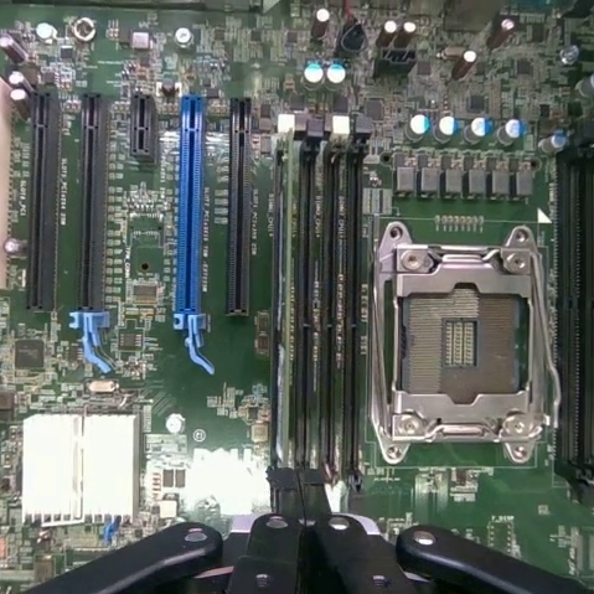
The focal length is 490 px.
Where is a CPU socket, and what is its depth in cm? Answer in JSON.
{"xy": [463, 371], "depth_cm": 20.9}
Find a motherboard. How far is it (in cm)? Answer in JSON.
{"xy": [336, 241], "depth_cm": 20.9}
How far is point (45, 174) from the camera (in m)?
0.20
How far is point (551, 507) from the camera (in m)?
0.21
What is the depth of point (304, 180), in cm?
20.8
